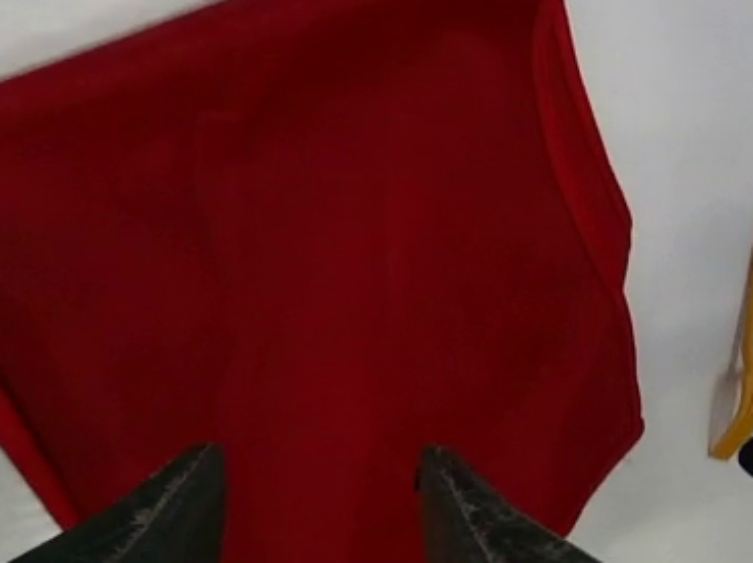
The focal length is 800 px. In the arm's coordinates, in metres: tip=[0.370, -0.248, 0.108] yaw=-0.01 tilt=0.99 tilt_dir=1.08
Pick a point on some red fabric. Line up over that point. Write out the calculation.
Red fabric: pixel (303, 227)
Spot straight below the gripper: (146, 418)
Error right in the image ≈ 0.050 m
Error up in the image ≈ 0.056 m
Image right, in the arm's axes = (cos(yaw), sin(yaw)) = (cos(-0.01), sin(-0.01)) = (1.000, -0.010)
Image up, in the arm's axes = (-sin(yaw), cos(yaw)) = (0.010, 1.000)
Move = error right × image right + error up × image up = 0.050 × (1.000, -0.010) + 0.056 × (0.010, 1.000) = (0.051, 0.056) m
Target = tip + move = (0.370, -0.248) + (0.051, 0.056) = (0.421, -0.192) m
Length of the move = √(0.051² + 0.056²) = 0.076 m
Already lined up (within 0.02 m)? 0.076 ≥ 0.02, so no
